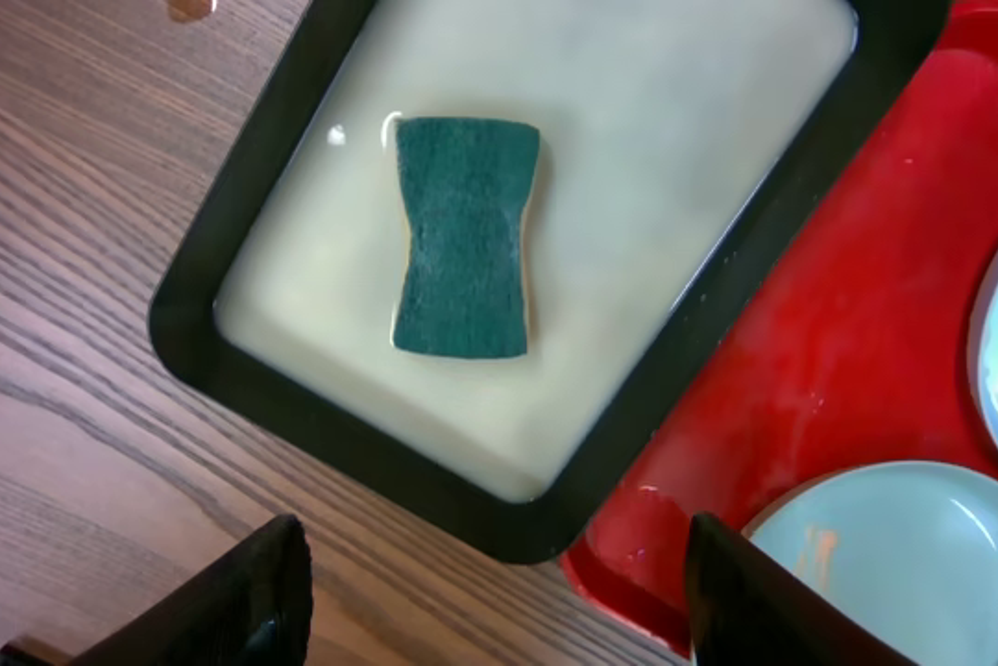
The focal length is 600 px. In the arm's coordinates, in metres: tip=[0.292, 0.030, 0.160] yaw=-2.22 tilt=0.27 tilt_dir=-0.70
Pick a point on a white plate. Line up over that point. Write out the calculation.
White plate: pixel (910, 537)
Going straight down, the gripper lands at: (491, 353)
Offset right in the image ≈ 0.200 m
Offset up in the image ≈ -0.093 m
Image right, in the arm's axes = (cos(yaw), sin(yaw)) = (cos(-2.22), sin(-2.22)) = (-0.605, -0.797)
Image up, in the arm's axes = (-sin(yaw), cos(yaw)) = (0.797, -0.605)
Move = offset right · image right + offset up · image up = 0.200 · (-0.605, -0.797) + (-0.093) · (0.797, -0.605) = (-0.195, -0.103) m
Target = tip + move = (0.292, 0.030) + (-0.195, -0.103) = (0.097, -0.073) m
Distance to move = √((-0.195)² + (-0.103)²) = 0.221 m
Lined up before moving (within 0.02 m)? 0.221 ≥ 0.02, so no
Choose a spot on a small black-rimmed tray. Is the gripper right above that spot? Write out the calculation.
Small black-rimmed tray: pixel (705, 104)
Going straight down, the gripper lands at: (491, 353)
Offset right in the image ≈ 0.086 m
Offset up in the image ≈ 0.099 m
Image right, in the arm's axes = (cos(yaw), sin(yaw)) = (cos(-2.22), sin(-2.22)) = (-0.605, -0.797)
Image up, in the arm's axes = (-sin(yaw), cos(yaw)) = (0.797, -0.605)
Move = offset right · image right + offset up · image up = 0.086 · (-0.605, -0.797) + 0.099 · (0.797, -0.605) = (0.027, -0.128) m
Target = tip + move = (0.292, 0.030) + (0.027, -0.128) = (0.319, -0.098) m
Distance to move = √(0.027² + (-0.128)²) = 0.131 m
Lined up (within 0.02 m)? 0.131 ≥ 0.02, so no
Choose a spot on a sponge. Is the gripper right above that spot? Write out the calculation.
Sponge: pixel (466, 156)
Going straight down, the gripper lands at: (491, 353)
Offset right in the image ≈ -0.010 m
Offset up in the image ≈ 0.074 m
Image right, in the arm's axes = (cos(yaw), sin(yaw)) = (cos(-2.22), sin(-2.22)) = (-0.605, -0.797)
Image up, in the arm's axes = (-sin(yaw), cos(yaw)) = (0.797, -0.605)
Move = offset right · image right + offset up · image up = -0.010 · (-0.605, -0.797) + 0.074 · (0.797, -0.605) = (0.065, -0.037) m
Target = tip + move = (0.292, 0.030) + (0.065, -0.037) = (0.357, -0.007) m
Distance to move = √(0.065² + (-0.037)²) = 0.075 m
Lined up (within 0.02 m)? 0.075 ≥ 0.02, so no
